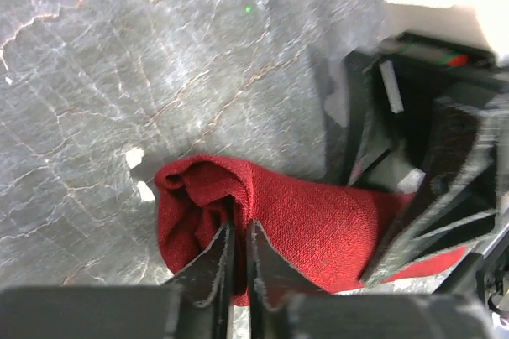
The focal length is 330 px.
Is the dark red napkin @ <325, 228> to your left, gripper-wise? Reply YES or NO. NO
How far does the TCP still need to travel forward to reach the level of the dark red napkin @ <325, 228>? approx. 9 mm
